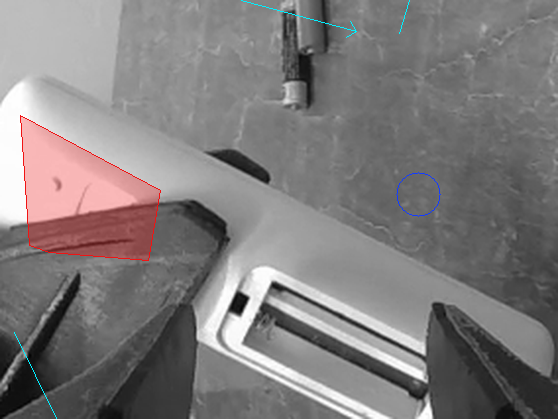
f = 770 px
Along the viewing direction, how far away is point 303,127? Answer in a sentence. That's 0.305 m.
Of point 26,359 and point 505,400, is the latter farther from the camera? no
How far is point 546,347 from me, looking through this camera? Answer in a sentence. Its depth is about 0.173 m.
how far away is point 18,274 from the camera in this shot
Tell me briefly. Around 0.177 m.
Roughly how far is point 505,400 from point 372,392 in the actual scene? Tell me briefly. Around 0.085 m, point to point.
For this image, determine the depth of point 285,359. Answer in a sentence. Its depth is about 0.177 m.
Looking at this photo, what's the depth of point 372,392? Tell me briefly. Around 0.177 m.
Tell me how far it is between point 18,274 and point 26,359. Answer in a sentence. They're about 0.020 m apart.
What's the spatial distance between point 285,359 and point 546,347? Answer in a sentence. That's roughly 0.060 m.
